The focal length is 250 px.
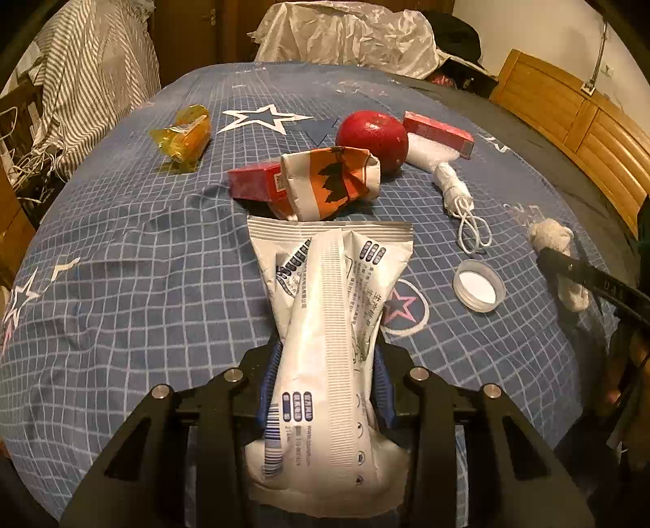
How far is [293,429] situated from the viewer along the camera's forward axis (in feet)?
0.223

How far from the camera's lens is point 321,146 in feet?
0.862

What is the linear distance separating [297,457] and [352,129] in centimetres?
24.5

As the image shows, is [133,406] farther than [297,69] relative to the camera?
No

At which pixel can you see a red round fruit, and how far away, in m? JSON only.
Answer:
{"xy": [372, 137], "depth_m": 0.204}

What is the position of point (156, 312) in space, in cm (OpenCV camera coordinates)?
(-9.4, 2.4, 11.3)

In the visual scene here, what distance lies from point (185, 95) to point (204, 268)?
0.546 meters

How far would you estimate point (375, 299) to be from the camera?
0.332 feet

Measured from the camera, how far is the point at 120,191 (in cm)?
18.0

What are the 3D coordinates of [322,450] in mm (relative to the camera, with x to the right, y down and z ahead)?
(-2, 57, 64)

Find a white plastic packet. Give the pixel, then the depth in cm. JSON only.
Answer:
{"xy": [329, 293], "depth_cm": 9.7}

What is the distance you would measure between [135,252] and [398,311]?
0.574 ft

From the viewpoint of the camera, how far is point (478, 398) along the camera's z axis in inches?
2.48

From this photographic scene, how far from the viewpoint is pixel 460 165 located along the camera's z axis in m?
0.300

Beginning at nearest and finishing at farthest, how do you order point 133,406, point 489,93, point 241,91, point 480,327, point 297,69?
point 133,406
point 480,327
point 241,91
point 297,69
point 489,93

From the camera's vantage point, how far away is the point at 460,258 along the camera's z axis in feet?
0.548

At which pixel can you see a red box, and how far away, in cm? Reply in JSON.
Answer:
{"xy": [255, 182], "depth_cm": 14.7}

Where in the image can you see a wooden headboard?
[569, 121]

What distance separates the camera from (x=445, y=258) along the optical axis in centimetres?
16.4

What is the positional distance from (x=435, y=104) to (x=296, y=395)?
0.808 m

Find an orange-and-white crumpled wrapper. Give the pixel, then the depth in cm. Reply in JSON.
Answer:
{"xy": [333, 178], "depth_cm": 15.0}

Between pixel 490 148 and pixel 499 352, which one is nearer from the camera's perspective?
pixel 499 352

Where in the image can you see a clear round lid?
(479,291)
